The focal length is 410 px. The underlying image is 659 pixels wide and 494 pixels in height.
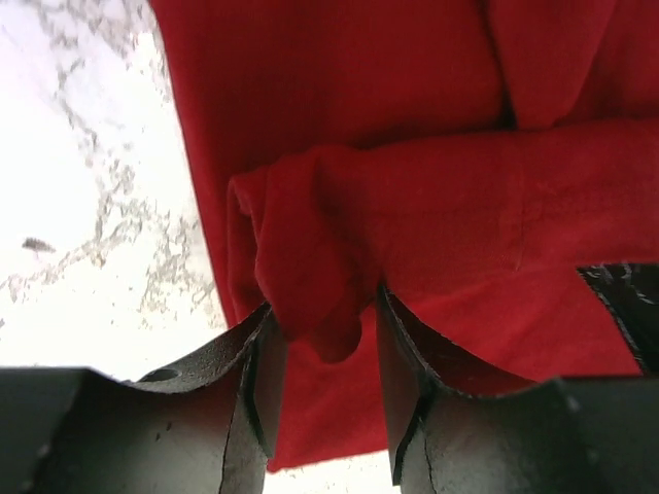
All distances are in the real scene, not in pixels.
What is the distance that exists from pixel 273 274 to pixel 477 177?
0.217 ft

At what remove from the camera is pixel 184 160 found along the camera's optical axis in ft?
0.433

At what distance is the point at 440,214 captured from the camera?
0.398 feet

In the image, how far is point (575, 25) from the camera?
0.108 m

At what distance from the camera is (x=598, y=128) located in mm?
125

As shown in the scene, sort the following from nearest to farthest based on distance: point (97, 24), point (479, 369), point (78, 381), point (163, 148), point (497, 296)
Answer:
point (78, 381) → point (479, 369) → point (97, 24) → point (163, 148) → point (497, 296)

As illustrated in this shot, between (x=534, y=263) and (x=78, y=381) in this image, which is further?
(x=534, y=263)

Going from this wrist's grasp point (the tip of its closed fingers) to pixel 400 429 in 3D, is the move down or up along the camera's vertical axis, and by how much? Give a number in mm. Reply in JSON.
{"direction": "down", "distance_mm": 24}

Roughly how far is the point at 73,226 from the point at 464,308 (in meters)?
0.151

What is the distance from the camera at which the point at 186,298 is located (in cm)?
16.1

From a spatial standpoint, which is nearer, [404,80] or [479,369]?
[479,369]

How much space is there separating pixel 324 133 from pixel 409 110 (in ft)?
0.088

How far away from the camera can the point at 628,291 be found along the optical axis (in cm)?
14.4

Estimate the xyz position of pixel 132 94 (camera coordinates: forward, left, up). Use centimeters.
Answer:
(11.9, 6.0, 4.6)

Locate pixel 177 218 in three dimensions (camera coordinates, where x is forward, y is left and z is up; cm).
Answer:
(14.3, 5.6, 1.1)

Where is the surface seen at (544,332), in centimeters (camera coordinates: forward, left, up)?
(18.3, -9.6, -3.9)

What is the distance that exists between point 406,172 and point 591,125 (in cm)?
6.3

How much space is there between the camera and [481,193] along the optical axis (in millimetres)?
120

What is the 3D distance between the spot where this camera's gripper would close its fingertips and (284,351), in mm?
26

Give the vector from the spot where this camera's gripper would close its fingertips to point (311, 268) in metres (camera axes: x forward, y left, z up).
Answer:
(-0.029, 0.005, 0.013)

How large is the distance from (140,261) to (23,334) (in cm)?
5.8

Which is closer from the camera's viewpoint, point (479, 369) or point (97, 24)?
point (479, 369)

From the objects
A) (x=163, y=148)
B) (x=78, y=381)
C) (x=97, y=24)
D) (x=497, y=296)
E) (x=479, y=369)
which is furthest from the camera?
(x=497, y=296)

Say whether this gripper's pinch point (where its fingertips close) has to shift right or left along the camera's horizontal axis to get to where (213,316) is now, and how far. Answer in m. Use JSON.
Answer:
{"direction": "left", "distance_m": 0.049}

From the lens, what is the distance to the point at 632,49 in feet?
0.430

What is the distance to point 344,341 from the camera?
0.432ft

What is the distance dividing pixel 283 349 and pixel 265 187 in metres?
0.053
